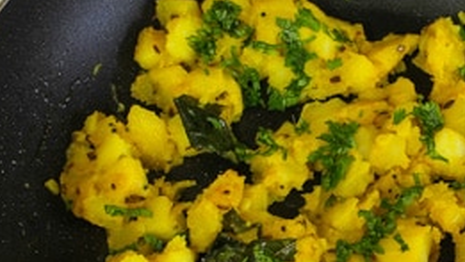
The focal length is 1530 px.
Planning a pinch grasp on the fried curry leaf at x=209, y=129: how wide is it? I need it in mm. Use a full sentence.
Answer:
A grasp on the fried curry leaf at x=209, y=129 requires a jaw opening of about 15mm.
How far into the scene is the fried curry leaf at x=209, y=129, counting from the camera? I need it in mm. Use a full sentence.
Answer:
The distance from the camera to the fried curry leaf at x=209, y=129 is 489mm.
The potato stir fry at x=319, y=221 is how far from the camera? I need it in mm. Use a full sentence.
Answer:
Looking through the camera, the potato stir fry at x=319, y=221 is about 482mm away.
